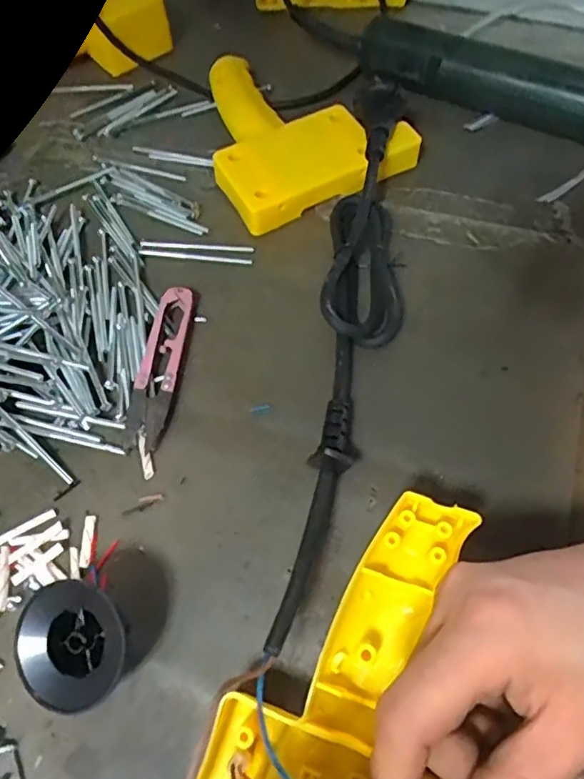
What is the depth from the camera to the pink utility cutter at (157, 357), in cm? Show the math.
Edge pixels: (190, 288), (146, 449)
Real size across the line of sight ≈ 9.1 cm
Apparent size = √((190 - 146)² + (449 - 288)²) = 167 px
Focal length ≈ 560 px
Depth = focal length · real size / apparent size = 560 · 9.1 / 167 = 30.5 cm
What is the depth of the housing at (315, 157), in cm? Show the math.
Edge pixels: (213, 154), (420, 153)
Real size across the line of sight ≈ 14.4 cm
Apparent size = √((420 - 213)² + (154 - 153)²) = 207 px
Depth = focal length · real size / apparent size = 560 · 14.4 / 207 = 39.0 cm
